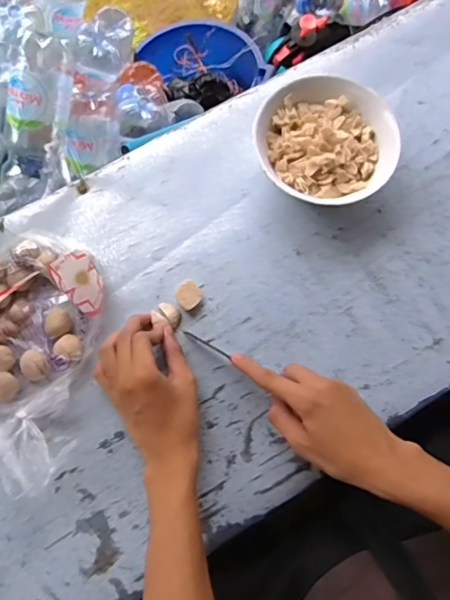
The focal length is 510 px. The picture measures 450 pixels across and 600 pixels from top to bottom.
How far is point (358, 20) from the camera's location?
949mm

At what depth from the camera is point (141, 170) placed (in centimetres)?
57.8

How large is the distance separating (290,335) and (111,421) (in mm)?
207

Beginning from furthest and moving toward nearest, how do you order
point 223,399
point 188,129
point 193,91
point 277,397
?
point 193,91
point 188,129
point 223,399
point 277,397

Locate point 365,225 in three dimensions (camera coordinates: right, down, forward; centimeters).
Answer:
(15.8, -8.4, 57.8)

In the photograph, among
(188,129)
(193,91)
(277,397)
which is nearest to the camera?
(277,397)

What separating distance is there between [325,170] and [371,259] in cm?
11.1

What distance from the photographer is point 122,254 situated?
22.05 inches

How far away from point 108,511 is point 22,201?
1.253 ft

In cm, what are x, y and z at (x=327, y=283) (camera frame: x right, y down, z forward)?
(11.2, -1.9, 56.0)

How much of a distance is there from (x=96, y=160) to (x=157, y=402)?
0.31 m

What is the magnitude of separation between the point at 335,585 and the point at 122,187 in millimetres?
451

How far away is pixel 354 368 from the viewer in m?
0.54

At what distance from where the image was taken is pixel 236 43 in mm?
937

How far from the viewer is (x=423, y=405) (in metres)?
0.54

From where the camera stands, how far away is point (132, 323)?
515mm

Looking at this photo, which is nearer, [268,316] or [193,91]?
[268,316]

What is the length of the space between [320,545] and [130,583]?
0.19 m

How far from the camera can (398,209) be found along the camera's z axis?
58.5 centimetres

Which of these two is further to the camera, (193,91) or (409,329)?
(193,91)

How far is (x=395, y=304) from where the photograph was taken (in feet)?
1.82

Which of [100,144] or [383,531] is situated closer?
[383,531]

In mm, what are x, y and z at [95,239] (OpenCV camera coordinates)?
(-145, -68, 563)
